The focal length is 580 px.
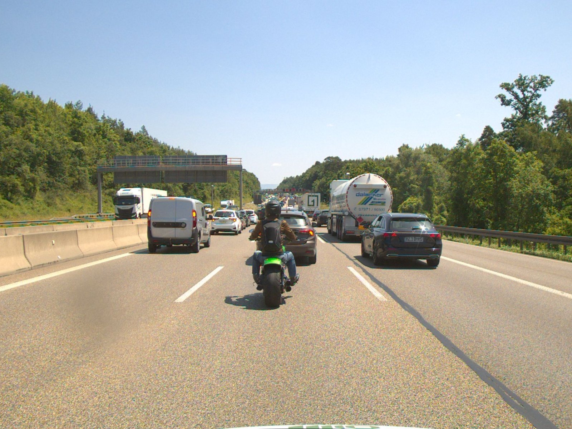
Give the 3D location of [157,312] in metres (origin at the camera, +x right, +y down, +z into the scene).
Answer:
(-1.90, 1.39, 8.62)

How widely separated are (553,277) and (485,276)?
156 centimetres

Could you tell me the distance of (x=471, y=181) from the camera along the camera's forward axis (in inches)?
2456

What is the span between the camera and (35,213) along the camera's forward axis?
71.5 m

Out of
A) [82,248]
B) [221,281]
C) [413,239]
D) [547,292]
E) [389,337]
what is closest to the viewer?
[389,337]

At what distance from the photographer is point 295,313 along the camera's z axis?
8.66 meters

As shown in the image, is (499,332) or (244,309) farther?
(244,309)

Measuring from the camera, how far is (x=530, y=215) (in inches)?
1710

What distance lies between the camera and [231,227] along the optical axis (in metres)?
35.0

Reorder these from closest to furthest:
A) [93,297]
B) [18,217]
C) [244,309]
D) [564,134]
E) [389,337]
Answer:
[389,337]
[244,309]
[93,297]
[564,134]
[18,217]

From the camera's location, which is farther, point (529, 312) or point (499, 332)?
point (529, 312)

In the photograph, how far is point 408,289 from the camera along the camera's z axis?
1133cm

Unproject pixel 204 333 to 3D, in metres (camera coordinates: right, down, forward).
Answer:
(-1.02, 1.41, 7.24)

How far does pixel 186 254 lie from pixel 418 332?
42.7ft

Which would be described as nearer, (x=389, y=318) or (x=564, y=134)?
(x=389, y=318)

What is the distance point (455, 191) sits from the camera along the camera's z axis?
68.0 m

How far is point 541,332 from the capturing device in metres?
7.36

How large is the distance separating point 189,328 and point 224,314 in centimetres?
122

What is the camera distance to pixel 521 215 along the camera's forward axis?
142 feet

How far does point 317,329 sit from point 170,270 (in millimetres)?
7992

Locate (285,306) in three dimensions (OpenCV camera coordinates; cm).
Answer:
(-2, 141, 924)

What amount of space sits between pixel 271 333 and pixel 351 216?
2179cm

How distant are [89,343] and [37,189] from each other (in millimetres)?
76288
